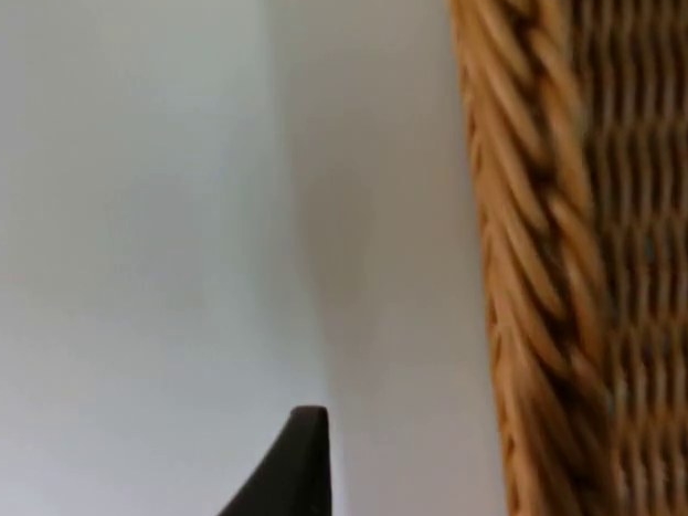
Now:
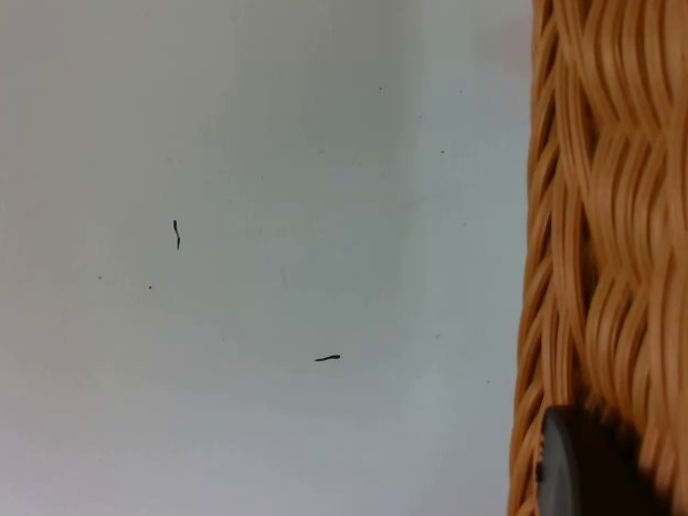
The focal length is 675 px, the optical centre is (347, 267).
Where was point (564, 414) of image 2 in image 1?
on the gripper
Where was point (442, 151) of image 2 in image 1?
out of view
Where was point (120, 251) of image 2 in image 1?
out of view
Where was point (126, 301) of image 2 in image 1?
out of view
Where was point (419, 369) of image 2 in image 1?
out of view
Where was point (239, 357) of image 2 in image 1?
out of view
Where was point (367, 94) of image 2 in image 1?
out of view
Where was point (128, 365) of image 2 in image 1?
out of view
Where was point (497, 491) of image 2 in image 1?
out of view
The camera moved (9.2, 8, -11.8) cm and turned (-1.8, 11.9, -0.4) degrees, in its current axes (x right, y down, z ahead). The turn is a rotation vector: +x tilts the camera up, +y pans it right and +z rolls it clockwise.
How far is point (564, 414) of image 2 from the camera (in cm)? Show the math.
Match in image 1: it moves with the camera, so can't triangulate
Estimated depth ≈ 13.3 cm
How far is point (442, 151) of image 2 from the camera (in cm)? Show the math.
Match in image 1: out of view, so can't triangulate
Estimated depth ≈ 37.2 cm
